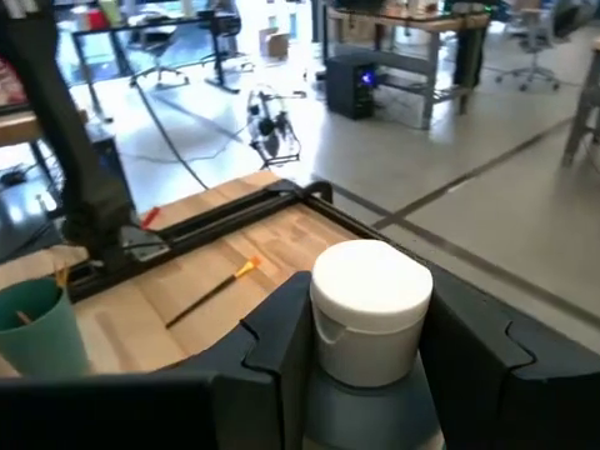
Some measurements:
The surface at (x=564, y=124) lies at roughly 135 inches from the camera.
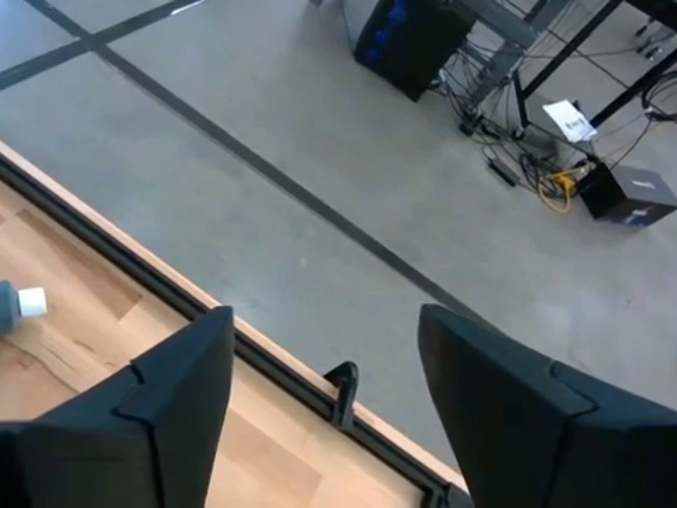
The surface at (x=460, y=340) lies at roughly 4 inches from the camera.
